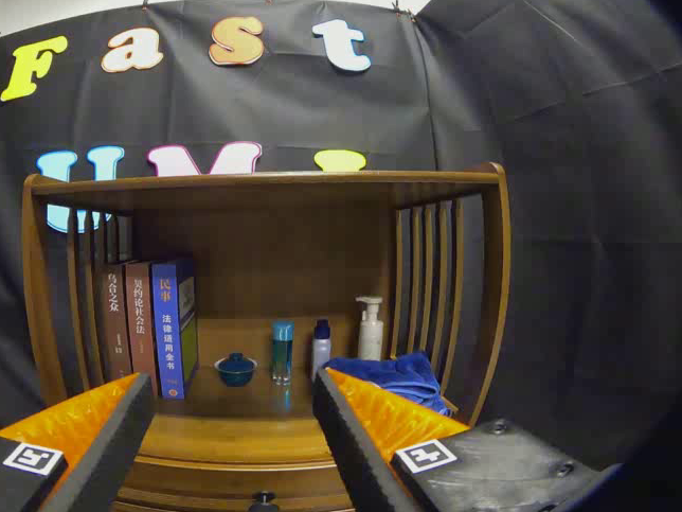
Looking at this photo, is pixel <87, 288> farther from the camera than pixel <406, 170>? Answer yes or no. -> no
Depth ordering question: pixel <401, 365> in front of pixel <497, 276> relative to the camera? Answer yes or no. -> no
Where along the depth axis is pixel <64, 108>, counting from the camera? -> roughly 0.786 m
